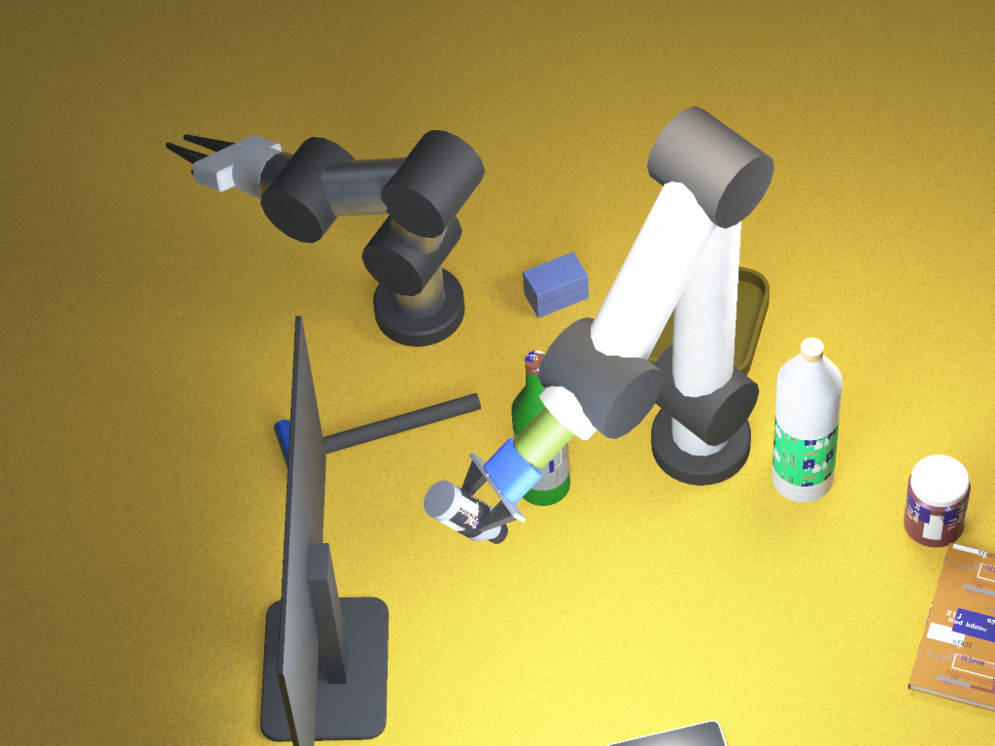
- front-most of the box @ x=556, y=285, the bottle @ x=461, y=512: the bottle
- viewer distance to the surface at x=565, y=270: 13.6 ft
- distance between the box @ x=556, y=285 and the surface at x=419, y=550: 1.5 ft
